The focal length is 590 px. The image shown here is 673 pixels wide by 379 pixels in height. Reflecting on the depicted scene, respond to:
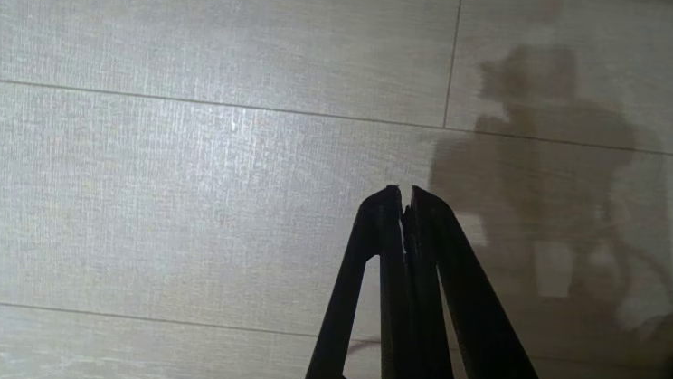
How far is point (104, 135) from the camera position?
504 millimetres

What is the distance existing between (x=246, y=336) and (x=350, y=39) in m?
0.272

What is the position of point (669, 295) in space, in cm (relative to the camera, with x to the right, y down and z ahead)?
(29.9, 9.5, 51.2)

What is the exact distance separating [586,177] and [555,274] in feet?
0.290

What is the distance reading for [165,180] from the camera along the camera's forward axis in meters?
0.507

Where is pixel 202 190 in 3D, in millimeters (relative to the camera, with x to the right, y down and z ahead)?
(-114, 1, 508)

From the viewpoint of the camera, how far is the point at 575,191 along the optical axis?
50.3cm

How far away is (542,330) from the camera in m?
0.519

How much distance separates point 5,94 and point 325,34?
10.65 inches

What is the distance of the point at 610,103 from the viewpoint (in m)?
0.492

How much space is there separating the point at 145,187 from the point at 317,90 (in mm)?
169

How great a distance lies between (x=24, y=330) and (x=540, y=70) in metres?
0.506

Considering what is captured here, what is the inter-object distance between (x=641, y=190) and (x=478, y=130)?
0.153m

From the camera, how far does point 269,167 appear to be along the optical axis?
1.655ft

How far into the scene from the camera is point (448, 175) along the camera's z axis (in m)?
0.504

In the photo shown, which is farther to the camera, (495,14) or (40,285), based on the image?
(40,285)

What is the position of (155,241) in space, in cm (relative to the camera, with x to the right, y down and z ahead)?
(-15.7, 4.6, 51.5)

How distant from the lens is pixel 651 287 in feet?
1.678

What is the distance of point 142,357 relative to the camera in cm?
53.0
